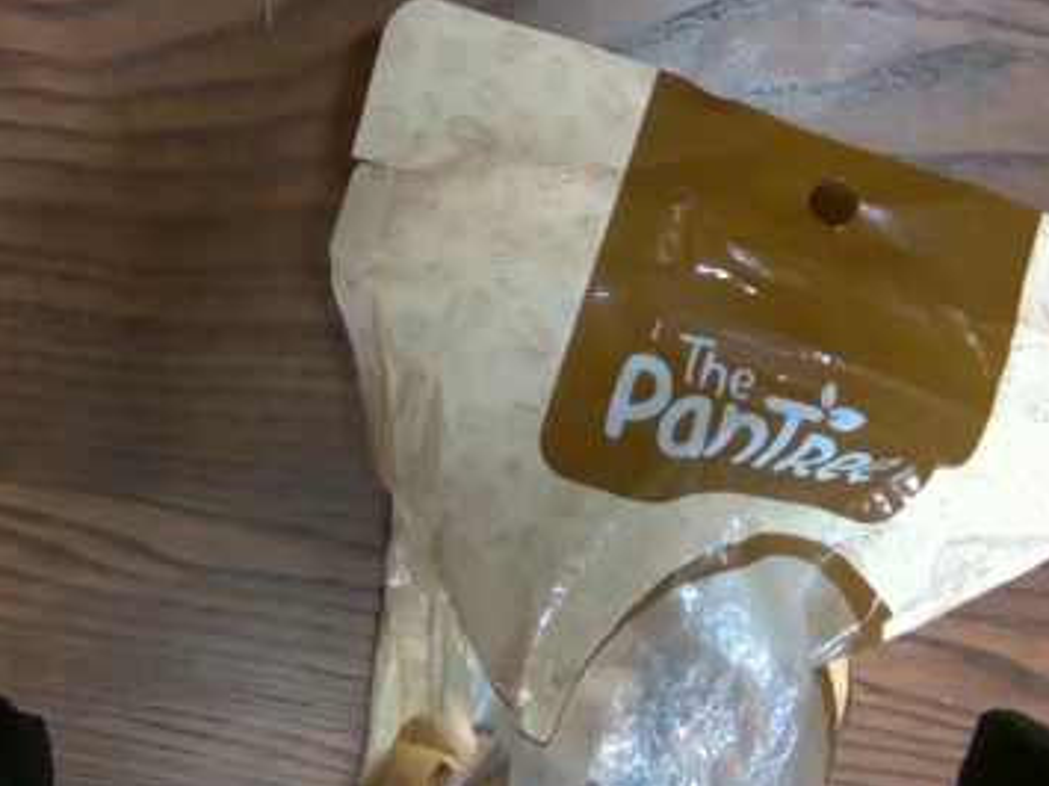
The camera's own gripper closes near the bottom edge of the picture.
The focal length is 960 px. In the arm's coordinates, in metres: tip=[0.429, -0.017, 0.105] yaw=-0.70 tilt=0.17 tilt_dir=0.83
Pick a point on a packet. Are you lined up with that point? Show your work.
Packet: pixel (775, 385)
Spot straight below the gripper: (486, 512)
Gap right in the image ≈ 0.045 m
Gap up in the image ≈ 0.023 m
Image right, in the arm's axes = (cos(yaw), sin(yaw)) = (cos(-0.70), sin(-0.70)) = (0.765, -0.644)
Image up, in the arm's axes = (-sin(yaw), cos(yaw)) = (0.644, 0.765)
Move = gap right × image right + gap up × image up = 0.045 × (0.765, -0.644) + 0.023 × (0.644, 0.765) = (0.049, -0.011) m
Target = tip + move = (0.429, -0.017) + (0.049, -0.011) = (0.478, -0.028) m
Length of the move = √(0.049² + (-0.011)²) = 0.050 m
Lined up (within 0.02 m)? 0.050 ≥ 0.02, so no
